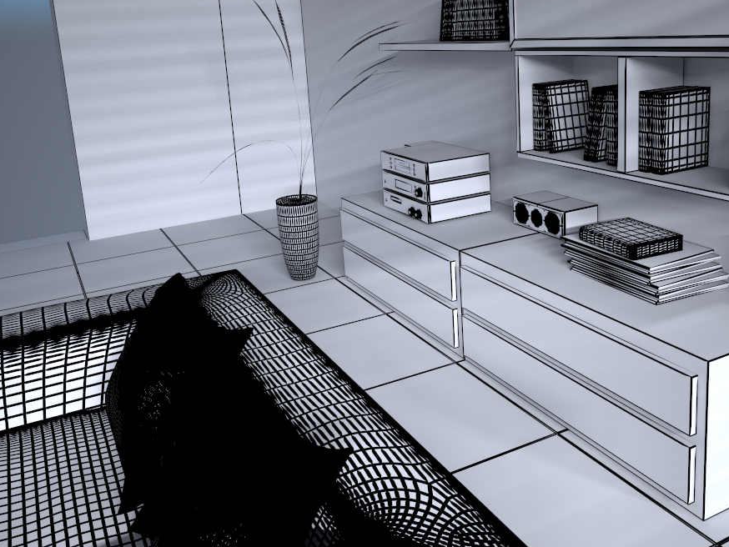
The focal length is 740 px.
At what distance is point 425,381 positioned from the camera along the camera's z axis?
2.82m

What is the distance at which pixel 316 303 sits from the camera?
366 cm

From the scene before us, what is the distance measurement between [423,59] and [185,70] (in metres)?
1.98

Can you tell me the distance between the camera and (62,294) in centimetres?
405

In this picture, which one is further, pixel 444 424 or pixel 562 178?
pixel 562 178

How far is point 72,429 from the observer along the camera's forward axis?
208 centimetres

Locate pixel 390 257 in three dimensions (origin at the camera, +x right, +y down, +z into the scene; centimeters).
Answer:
(12, -8, 334)

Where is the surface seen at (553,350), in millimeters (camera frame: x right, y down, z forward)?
(602, 243, 2376)

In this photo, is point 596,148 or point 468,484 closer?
point 468,484

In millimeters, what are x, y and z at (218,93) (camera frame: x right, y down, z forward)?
(-1039, -1276, 5149)

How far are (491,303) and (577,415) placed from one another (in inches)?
19.6

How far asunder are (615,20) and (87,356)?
72.9 inches

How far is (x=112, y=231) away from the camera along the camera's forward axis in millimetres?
5111

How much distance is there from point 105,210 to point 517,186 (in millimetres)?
3015

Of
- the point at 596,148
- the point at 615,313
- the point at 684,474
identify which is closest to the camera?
the point at 684,474

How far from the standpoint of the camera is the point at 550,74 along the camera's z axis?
275 centimetres

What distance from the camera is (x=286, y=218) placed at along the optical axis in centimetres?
381

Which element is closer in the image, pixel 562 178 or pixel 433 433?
pixel 433 433

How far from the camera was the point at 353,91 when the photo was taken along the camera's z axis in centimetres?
470

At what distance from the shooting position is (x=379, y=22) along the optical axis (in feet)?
13.7

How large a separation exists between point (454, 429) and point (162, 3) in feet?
12.1

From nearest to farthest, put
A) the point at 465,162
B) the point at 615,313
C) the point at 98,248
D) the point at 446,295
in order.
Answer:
1. the point at 615,313
2. the point at 446,295
3. the point at 465,162
4. the point at 98,248

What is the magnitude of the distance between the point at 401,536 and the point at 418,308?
2031mm
